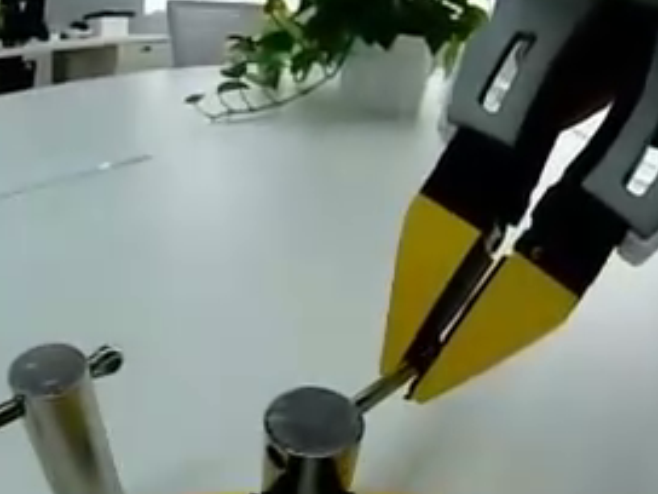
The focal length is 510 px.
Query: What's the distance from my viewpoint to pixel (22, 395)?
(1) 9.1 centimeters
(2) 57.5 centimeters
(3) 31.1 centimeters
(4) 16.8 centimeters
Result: 1
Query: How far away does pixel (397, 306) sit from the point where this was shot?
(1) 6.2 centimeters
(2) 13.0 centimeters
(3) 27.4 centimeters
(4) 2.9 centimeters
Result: 2
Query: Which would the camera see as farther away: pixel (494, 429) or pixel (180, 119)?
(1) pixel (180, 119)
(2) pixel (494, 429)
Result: 1
